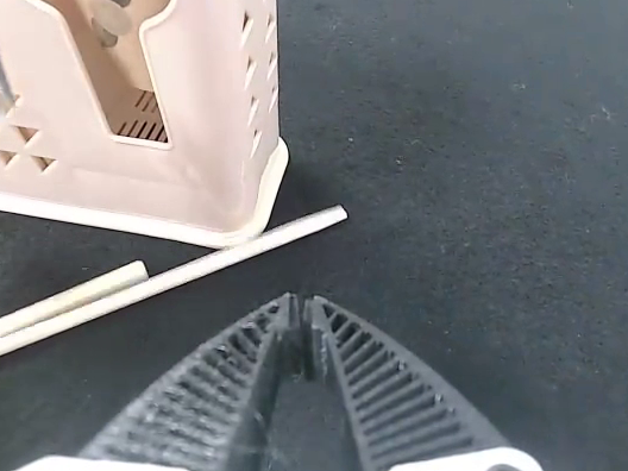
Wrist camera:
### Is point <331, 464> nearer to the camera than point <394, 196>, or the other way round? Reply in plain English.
Closer: point <331, 464>

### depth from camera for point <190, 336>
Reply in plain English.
Its depth is about 201 mm.

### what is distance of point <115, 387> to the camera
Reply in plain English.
192 mm.

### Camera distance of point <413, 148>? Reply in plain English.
About 249 mm from the camera.

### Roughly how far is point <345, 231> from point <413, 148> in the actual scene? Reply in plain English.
Straight line: 57 mm.

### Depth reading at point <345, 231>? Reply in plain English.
Roughly 224 mm from the viewpoint.

